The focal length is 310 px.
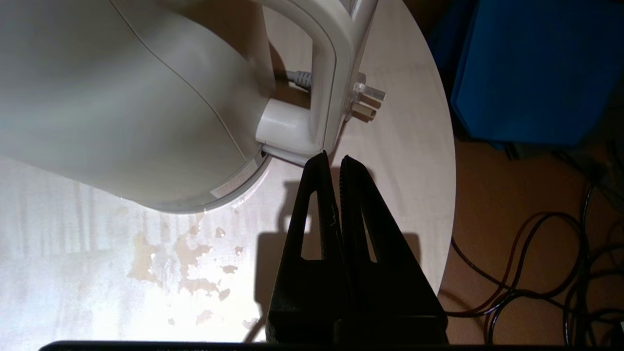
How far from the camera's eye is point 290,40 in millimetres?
273

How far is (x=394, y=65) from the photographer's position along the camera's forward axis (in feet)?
0.858

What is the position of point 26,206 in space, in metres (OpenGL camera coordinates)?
(-0.218, -0.023, -0.238)

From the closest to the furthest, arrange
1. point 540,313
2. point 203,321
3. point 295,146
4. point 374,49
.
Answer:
point 295,146 < point 203,321 < point 374,49 < point 540,313

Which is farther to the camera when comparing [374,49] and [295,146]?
[374,49]

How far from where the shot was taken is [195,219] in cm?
23.6

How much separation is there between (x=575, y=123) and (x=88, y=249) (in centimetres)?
70.6

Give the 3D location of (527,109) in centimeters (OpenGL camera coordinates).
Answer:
(35.4, 11.0, -51.3)

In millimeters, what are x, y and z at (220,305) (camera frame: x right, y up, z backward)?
(-65, -92, -223)

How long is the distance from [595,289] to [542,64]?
380 millimetres

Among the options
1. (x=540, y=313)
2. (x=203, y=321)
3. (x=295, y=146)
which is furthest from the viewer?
(x=540, y=313)

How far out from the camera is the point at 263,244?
23.2cm

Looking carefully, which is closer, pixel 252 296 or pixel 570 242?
pixel 252 296

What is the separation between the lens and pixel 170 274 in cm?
22.8

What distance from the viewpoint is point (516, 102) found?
1.658ft

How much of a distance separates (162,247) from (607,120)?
2.410ft

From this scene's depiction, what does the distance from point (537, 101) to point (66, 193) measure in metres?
0.636

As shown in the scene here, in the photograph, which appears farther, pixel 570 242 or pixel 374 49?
pixel 570 242

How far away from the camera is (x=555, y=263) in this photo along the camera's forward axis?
0.522 meters

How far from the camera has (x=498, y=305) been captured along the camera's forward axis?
490mm

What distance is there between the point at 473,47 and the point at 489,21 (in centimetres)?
4.3

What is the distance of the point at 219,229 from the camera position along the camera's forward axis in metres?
0.235

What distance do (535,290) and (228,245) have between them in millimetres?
532
